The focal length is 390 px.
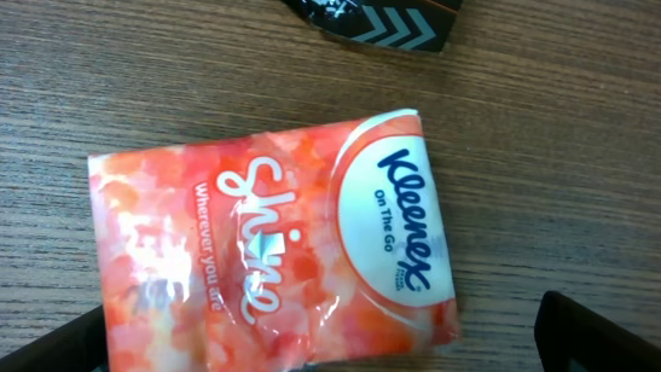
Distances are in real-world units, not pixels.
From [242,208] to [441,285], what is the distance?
0.044 m

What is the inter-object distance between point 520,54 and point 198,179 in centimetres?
11.1

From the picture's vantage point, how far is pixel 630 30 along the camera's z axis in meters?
0.135

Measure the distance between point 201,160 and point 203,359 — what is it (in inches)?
1.52

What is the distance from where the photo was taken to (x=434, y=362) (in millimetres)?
112

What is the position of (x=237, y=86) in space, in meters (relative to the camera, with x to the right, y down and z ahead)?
(-0.027, -0.029, 0.115)

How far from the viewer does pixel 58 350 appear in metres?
0.071

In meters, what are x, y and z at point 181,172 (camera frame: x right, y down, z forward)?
(-0.030, -0.003, 0.080)

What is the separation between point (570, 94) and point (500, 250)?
5.9 centimetres

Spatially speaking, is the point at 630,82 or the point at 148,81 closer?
the point at 148,81

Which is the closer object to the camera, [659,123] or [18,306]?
[18,306]

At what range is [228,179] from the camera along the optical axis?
80 mm

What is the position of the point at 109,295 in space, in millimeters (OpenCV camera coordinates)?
(-42, 21, 76)

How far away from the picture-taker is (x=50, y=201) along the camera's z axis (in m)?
0.104

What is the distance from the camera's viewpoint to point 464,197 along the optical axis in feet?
0.392

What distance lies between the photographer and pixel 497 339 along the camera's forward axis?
0.115 m

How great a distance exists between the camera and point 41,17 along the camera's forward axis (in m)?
0.110

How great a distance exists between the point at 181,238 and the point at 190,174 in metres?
0.013

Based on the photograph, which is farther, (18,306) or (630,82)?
(630,82)

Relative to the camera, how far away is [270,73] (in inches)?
4.58
